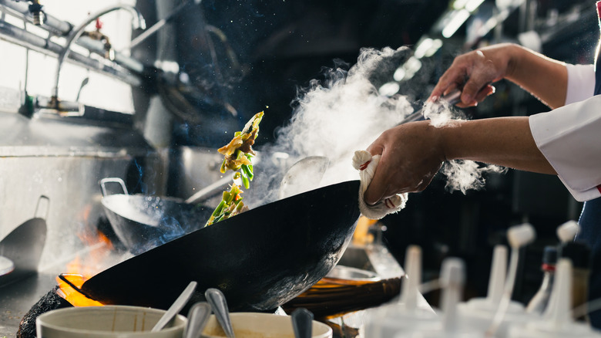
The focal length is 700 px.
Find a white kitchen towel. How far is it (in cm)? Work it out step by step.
Location: (366, 179)
Opposite edges: (357, 150), (386, 214)
Size in pixels = sqrt((386 - 357)^2 + (214 - 150)^2) = 70 px
Actual size ≈ 10.7 cm
Depth = focal length * actual size / size in pixels = 700 * 10.7 / 70 = 107.0 cm
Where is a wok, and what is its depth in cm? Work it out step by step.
Location: (241, 255)
Opposite edges: (91, 296), (354, 222)
Size in pixels = sqrt((354 - 91)^2 + (296 - 222)^2) = 273 px
Actual size ≈ 37.7 cm
Depth = focal length * actual size / size in pixels = 700 * 37.7 / 273 = 96.7 cm
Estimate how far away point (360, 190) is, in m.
1.03
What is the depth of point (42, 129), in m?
1.45
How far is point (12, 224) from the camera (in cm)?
136.5
